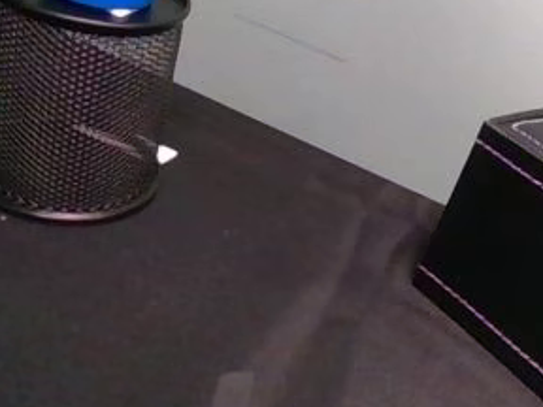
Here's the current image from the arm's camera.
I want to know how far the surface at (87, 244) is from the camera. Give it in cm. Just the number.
33.3

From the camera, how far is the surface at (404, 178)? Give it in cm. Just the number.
74.1

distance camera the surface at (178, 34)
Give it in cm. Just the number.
31.9

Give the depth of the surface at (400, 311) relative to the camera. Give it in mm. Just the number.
347

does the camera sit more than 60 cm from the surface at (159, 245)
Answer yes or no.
No

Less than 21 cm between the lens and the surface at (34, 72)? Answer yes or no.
No

